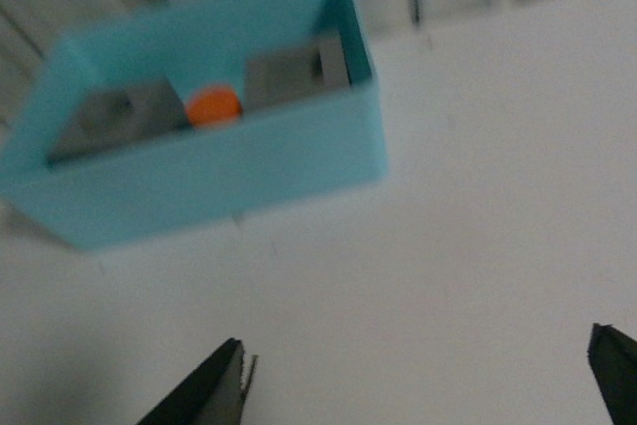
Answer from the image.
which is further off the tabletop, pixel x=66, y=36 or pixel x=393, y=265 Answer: pixel x=66, y=36
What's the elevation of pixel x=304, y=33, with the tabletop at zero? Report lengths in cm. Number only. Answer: 3.8
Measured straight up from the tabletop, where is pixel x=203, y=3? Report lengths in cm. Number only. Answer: 9.7
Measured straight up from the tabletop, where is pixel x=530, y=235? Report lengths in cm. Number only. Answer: 0.0
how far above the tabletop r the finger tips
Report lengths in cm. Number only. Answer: 21.9
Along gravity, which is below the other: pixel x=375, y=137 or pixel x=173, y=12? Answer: pixel x=375, y=137
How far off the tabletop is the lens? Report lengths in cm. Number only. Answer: 31.3
